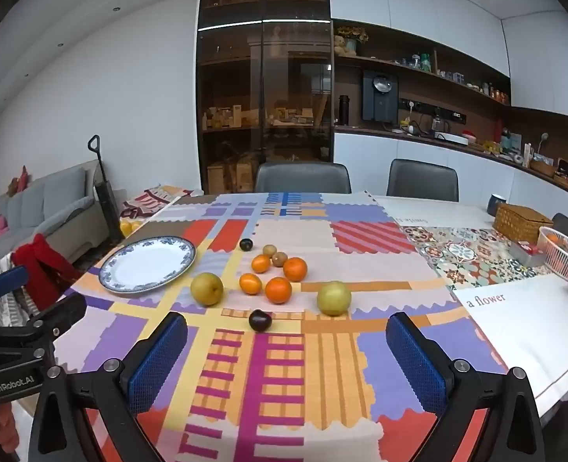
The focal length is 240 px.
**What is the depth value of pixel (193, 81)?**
122 cm.

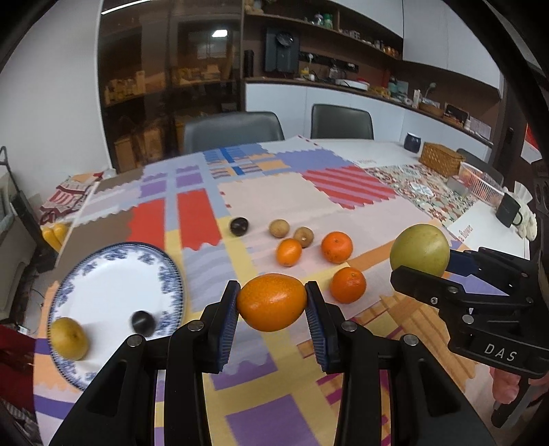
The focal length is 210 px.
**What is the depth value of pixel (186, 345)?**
6 cm.

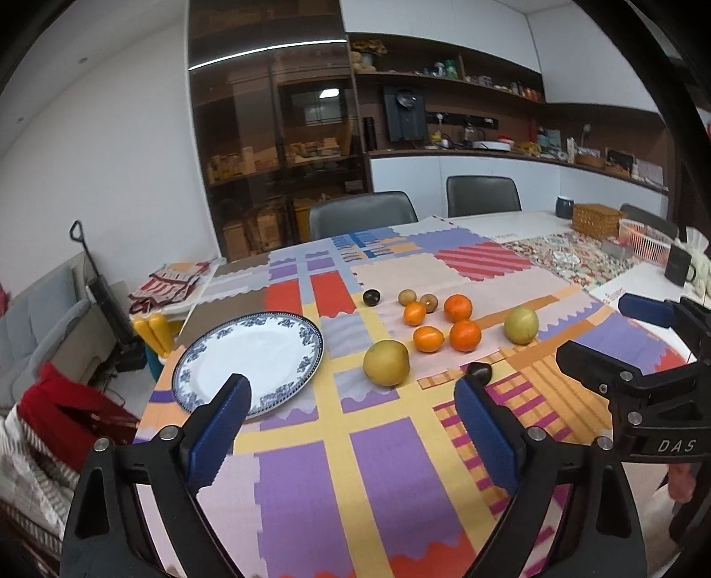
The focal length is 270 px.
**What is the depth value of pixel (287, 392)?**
27 cm.

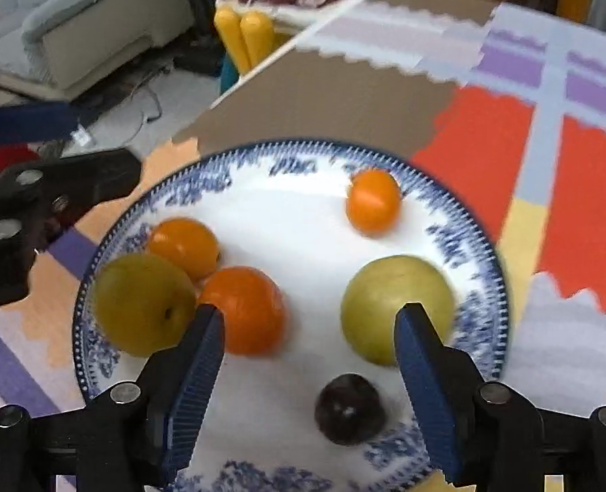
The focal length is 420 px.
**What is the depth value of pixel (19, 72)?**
145 cm.

